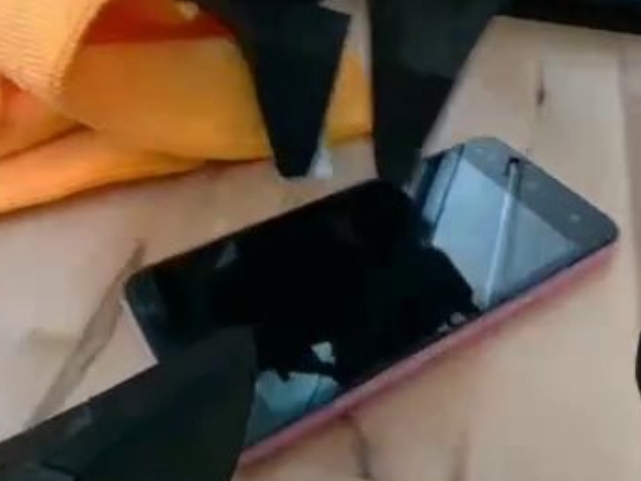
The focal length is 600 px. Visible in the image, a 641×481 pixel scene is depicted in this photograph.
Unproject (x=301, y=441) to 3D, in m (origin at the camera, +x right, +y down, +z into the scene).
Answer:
(-0.004, 0.051, 0.152)

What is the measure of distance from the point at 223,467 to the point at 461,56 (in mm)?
136

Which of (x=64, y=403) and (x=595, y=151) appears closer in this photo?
(x=64, y=403)

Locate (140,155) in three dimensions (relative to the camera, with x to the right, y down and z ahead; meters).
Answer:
(-0.065, -0.031, 0.231)

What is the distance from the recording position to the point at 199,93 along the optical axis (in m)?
0.226

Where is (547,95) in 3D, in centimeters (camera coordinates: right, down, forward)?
(10.7, -6.8, 27.3)

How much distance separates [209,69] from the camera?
8.97 inches

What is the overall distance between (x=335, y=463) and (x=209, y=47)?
156 mm

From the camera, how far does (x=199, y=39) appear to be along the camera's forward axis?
227 millimetres

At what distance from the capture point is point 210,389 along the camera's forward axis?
87 millimetres

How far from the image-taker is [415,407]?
6.14 inches

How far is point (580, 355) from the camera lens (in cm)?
16.4

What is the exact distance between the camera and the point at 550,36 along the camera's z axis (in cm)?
32.0

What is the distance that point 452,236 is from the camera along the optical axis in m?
0.198

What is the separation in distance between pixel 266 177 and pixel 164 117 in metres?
0.042

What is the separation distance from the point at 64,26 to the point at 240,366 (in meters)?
0.129

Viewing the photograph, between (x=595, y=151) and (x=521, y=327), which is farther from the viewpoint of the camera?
(x=595, y=151)

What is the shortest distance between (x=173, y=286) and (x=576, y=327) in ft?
0.402

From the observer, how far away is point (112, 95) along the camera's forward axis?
0.684ft

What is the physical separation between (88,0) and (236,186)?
0.078m
